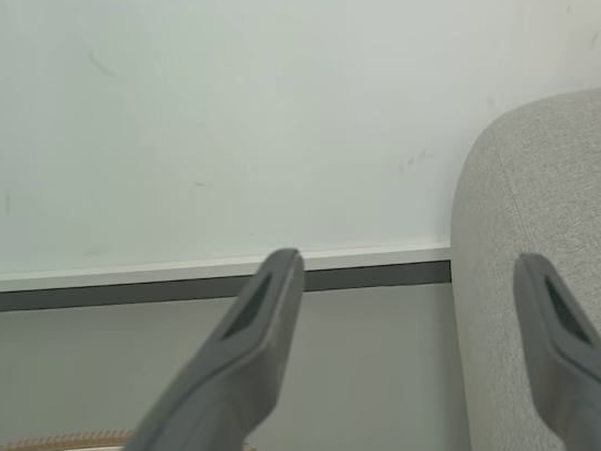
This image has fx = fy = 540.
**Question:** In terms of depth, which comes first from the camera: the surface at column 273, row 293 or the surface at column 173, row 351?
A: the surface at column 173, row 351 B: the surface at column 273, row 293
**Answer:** B

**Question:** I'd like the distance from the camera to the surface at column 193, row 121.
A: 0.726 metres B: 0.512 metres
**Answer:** A

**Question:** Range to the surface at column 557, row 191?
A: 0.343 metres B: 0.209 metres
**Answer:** A

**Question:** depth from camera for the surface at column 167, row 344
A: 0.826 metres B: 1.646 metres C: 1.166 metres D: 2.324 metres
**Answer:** A

